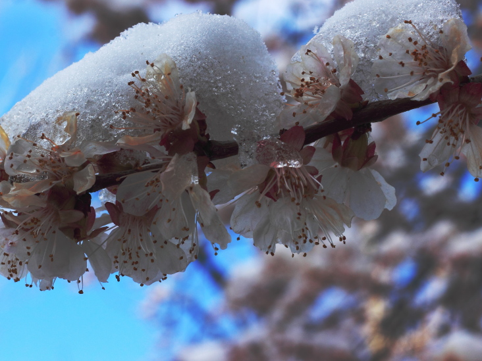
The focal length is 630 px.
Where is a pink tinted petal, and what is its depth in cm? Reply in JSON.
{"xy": [178, 175], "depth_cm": 11.2}
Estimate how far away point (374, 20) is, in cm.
13.2
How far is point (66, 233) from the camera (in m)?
0.124
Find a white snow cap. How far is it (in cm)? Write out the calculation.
Position in the image: (200, 68)
Edges: (0, 119), (273, 66)
Apparent span = sqrt((273 - 0)**2 + (119 - 66)**2) = 278 px
Physical span ~ 5.7 cm
Distance = focal length * physical span / apparent span = 630 * 5.7 / 278 = 12.9 cm
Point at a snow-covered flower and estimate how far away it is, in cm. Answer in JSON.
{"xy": [47, 240], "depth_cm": 12.6}
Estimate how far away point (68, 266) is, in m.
0.127
